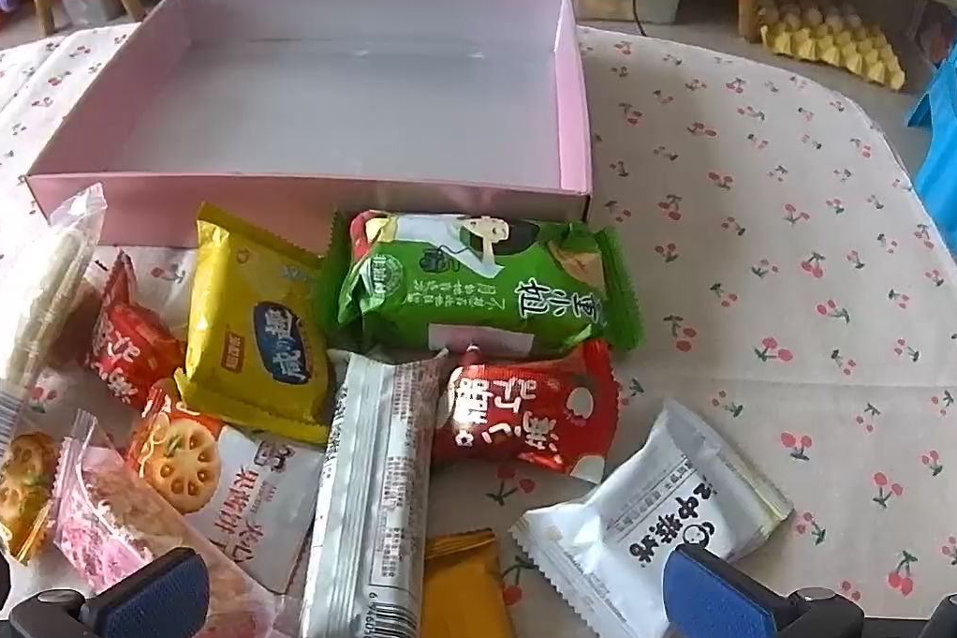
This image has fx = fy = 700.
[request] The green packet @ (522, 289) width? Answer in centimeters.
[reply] 5 centimeters
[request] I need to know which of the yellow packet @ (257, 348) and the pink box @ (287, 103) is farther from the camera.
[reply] the pink box
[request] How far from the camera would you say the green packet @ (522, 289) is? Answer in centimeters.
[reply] 24 centimeters
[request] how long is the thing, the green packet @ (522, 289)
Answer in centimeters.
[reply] 12 centimeters
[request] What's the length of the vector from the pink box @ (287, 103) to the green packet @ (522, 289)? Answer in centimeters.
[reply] 22 centimeters
